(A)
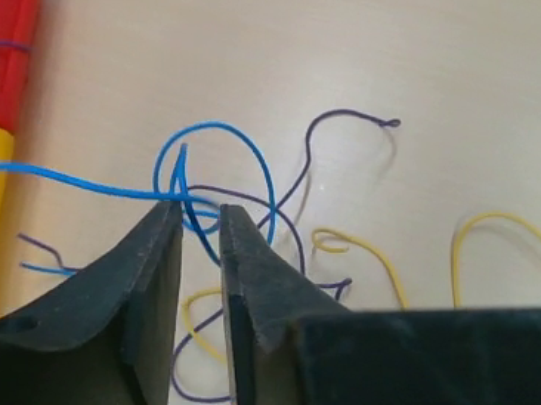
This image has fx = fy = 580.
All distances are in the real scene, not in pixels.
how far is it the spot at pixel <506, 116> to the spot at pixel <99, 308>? I'd say 25.9 cm.
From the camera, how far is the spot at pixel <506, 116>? Around 29.2 cm.
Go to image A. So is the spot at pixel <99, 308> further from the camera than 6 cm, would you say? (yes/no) Yes
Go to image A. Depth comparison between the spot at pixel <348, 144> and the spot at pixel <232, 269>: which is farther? I'd go with the spot at pixel <348, 144>.
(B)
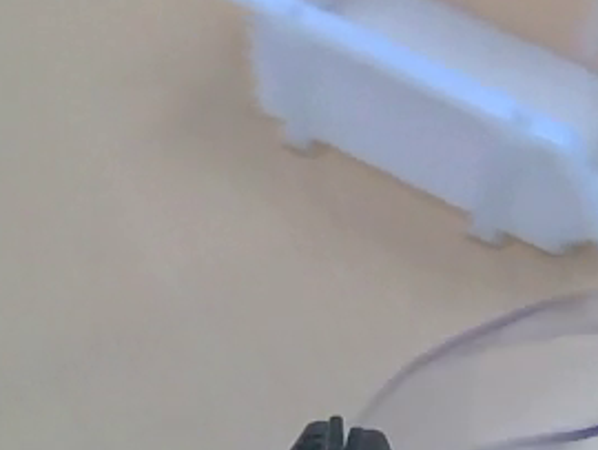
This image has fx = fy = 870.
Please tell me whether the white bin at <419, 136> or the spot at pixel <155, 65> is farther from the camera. It's the spot at pixel <155, 65>.
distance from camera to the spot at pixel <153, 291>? The spot at pixel <153, 291> sits about 35.3 cm away.
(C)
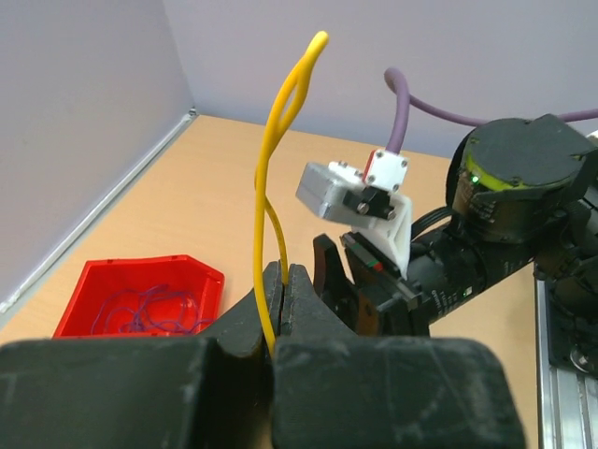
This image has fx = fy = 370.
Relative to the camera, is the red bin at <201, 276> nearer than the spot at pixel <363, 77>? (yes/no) Yes
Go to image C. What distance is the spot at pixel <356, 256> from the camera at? That's 23.4 cm.
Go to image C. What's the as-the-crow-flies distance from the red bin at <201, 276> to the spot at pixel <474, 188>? 39.4 cm or so.
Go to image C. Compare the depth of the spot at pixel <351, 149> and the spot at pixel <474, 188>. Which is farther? The spot at pixel <351, 149>, I'd say.
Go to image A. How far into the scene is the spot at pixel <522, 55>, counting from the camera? 30.1 cm from the camera.
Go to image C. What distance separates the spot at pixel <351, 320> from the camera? 27.4 cm.
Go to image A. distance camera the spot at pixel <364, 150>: Depth: 29.1 cm.
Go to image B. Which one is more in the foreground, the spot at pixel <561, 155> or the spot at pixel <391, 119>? I'd say the spot at pixel <561, 155>.
